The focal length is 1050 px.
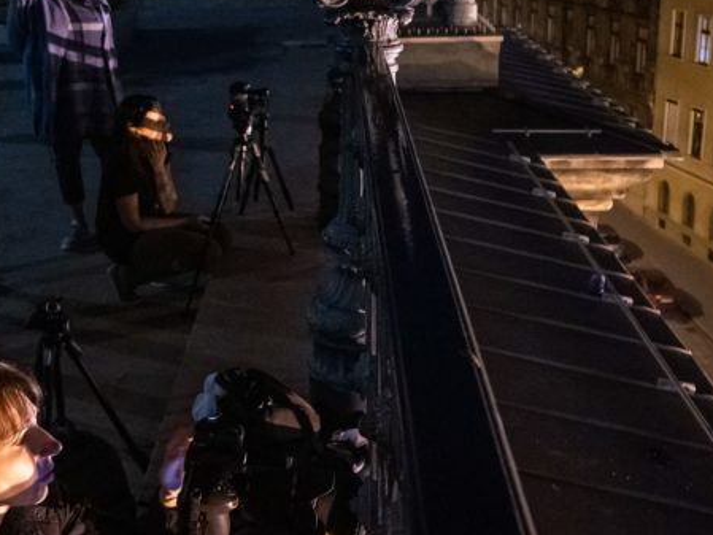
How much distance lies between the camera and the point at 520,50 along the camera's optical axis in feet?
45.9

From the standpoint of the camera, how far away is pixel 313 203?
25.0 feet

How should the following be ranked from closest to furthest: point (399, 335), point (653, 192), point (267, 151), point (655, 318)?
1. point (399, 335)
2. point (655, 318)
3. point (267, 151)
4. point (653, 192)

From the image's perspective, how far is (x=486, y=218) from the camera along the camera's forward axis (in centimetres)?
644

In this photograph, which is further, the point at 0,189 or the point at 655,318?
the point at 0,189

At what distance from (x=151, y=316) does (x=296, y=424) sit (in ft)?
9.78

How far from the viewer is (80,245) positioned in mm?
6678

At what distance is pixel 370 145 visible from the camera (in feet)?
9.62

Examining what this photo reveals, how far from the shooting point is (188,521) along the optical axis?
84.3 inches

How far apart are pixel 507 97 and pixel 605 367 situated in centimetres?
549

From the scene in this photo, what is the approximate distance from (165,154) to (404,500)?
4667 millimetres

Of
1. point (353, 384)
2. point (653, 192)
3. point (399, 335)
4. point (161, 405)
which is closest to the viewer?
point (399, 335)

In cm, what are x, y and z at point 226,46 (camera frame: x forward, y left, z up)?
(1537, 194, 327)

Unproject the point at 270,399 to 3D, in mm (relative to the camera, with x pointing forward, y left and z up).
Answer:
(2839, 235, -355)

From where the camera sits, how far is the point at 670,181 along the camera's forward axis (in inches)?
1390

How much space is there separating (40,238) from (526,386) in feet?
13.1

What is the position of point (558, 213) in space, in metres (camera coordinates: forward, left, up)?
(6.96, -1.30, 0.35)

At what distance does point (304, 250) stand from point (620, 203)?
3185 centimetres

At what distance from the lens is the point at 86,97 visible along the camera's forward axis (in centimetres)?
628

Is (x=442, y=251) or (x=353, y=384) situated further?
(x=353, y=384)

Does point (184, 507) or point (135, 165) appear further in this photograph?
point (135, 165)

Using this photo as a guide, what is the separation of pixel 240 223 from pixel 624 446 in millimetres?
3834

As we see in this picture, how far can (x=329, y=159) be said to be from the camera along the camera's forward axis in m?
6.70
